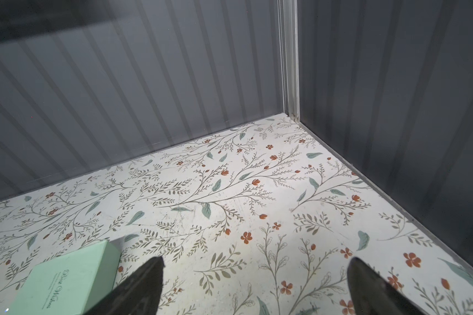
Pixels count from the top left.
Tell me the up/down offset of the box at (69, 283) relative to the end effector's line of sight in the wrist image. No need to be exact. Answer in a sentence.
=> To bring the jaws onto the box at (69, 283) vertically in the wrist view, the gripper should travel 13 centimeters down.
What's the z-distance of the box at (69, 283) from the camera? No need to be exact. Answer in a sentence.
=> From the lens, the box at (69, 283) is about 21 centimeters away.
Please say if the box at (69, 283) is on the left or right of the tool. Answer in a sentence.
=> In this image, the box at (69, 283) sits on the gripper's left.
